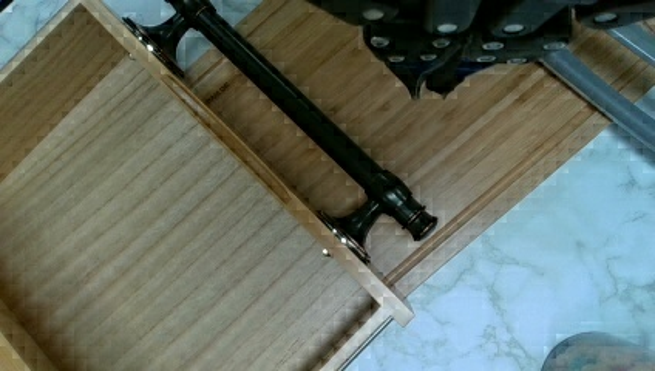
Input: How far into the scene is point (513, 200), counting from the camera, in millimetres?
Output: 408 mm
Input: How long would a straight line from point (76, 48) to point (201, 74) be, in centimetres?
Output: 10.6 cm
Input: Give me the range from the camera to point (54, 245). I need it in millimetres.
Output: 446 mm
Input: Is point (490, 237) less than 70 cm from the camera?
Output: Yes
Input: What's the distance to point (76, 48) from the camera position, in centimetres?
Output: 41.6 cm
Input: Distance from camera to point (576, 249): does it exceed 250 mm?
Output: Yes
